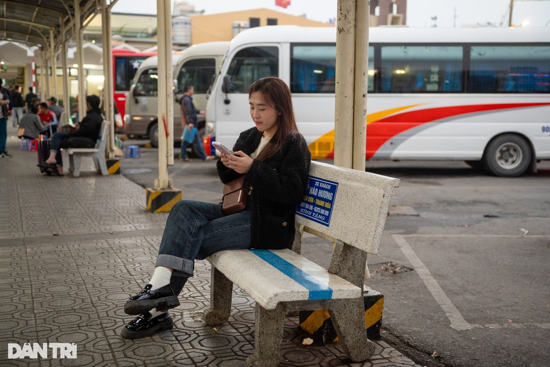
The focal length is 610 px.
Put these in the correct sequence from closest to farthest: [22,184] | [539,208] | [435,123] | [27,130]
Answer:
[539,208]
[22,184]
[435,123]
[27,130]

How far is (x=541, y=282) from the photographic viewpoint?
5164 millimetres

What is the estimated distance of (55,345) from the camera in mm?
3541

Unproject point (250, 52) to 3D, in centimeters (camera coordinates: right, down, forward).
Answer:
(-53, -282, 1305)

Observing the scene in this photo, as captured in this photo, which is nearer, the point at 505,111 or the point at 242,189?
the point at 242,189

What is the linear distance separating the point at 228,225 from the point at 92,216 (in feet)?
14.7

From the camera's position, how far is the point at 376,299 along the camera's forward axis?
3701mm

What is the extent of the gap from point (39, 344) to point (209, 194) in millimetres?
6592

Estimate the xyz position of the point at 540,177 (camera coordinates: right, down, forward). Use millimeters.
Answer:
(5786, -135, 13266)

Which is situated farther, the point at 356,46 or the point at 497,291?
the point at 497,291

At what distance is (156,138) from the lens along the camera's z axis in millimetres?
19375

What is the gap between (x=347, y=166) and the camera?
4121mm

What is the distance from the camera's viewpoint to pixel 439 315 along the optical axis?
432 cm

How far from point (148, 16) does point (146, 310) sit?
56.8 m

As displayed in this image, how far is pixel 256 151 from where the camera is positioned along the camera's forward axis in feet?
13.0

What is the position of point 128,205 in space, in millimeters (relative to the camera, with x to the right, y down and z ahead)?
(-2060, 307, 8570)

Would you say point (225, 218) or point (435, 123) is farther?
point (435, 123)

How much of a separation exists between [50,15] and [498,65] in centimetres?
1253

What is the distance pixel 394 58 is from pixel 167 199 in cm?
716

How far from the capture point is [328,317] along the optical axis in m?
3.58

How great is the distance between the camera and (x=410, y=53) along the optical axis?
13.2 metres

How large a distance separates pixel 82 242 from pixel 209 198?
3532mm

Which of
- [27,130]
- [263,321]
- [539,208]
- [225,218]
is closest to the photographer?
[263,321]
